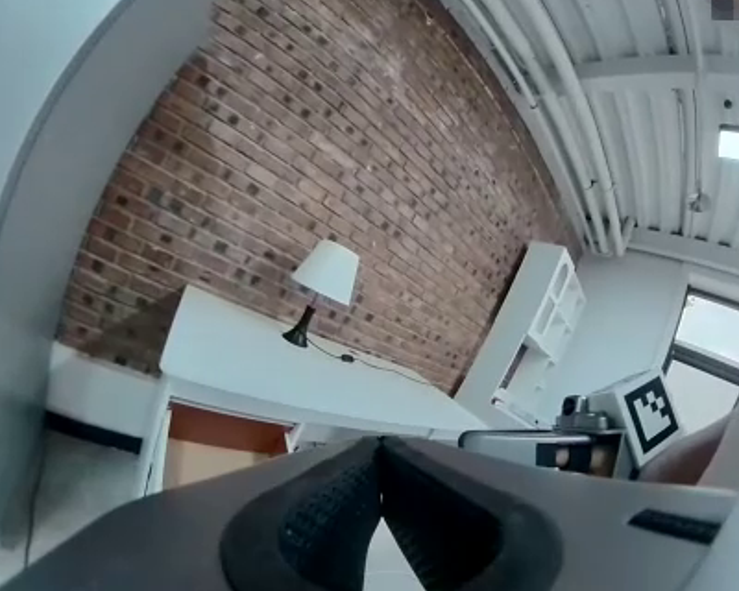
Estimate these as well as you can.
### Does the camera see point (327,213) from a shorter distance than point (595,375)? (Y/N)
Y

### What's the range from the camera to point (573,181)? Tell me briefly.
I'd estimate 187.6 cm.

### What depth does the camera see point (505,60) at? Tell me briefly.
Around 119.6 cm.

